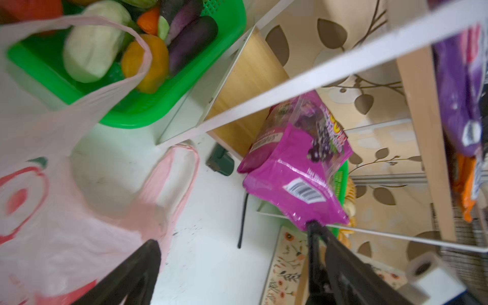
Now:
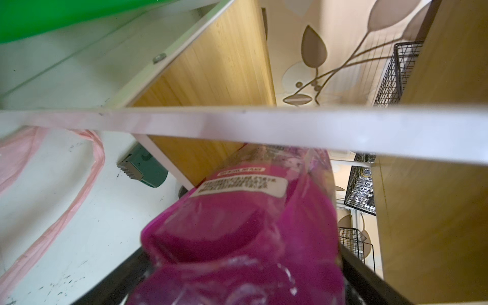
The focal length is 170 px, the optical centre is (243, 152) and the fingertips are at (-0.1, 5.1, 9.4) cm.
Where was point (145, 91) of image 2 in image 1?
[210, 110]
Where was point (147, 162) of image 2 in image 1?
[220, 159]
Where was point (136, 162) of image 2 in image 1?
[214, 160]
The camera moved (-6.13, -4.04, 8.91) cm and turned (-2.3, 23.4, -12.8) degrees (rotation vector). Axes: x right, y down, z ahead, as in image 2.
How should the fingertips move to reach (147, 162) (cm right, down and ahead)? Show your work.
In image 1: (220, 159)
Lens distortion: small
Corrected for the turn = (220, 159) rotated by (2.3, -23.4, 12.8) degrees = (141, 138)
Disparity in y = 138 − 162 = -24 px
Pixels from centre = 138 − 152 = -14 px
Depth = (focal length × move down − pixels from centre × move ahead) / disparity = (170 × (-4.04) − (-14) × 8.91) / (-24) = (-686.8 − (-124.74)) / (-24) = -562.06 / (-24) = 23.4 cm
Right of the camera = (x − centre x) × depth / focal length = (147 − 243) × 23.4 / 170 = -13.2 cm
Down from the camera = (y − centre y) × depth / focal length = (162 − 152) × 23.4 / 170 = 1.4 cm
Offset = (right, down, depth) − fingertips = (-13.2, 1.4, 23.4) − (-0.1, 5.1, 9.4) = (-13.1, -3.7, 14.0) cm
Between the fingers? no
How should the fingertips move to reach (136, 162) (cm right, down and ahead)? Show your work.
In image 1: (214, 160)
Lens distortion: small
Corrected for the turn = (214, 160) rotated by (2.3, -23.4, 12.8) degrees = (132, 137)
Disparity in y = 137 − 162 = -25 px
Pixels from centre = 137 − 152 = -15 px
Depth = (focal length × move down − pixels from centre × move ahead) / disparity = (170 × (-4.04) − (-15) × 8.91) / (-25) = (-686.8 − (-133.65)) / (-25) = -553.15 / (-25) = 22.1 cm
Right of the camera = (x − centre x) × depth / focal length = (136 − 243) × 22.1 / 170 = -13.9 cm
Down from the camera = (y − centre y) × depth / focal length = (162 − 152) × 22.1 / 170 = 1.3 cm
Offset = (right, down, depth) − fingertips = (-13.9, 1.3, 22.1) − (-0.1, 5.1, 9.4) = (-13.8, -3.8, 12.7) cm
Between the fingers? no
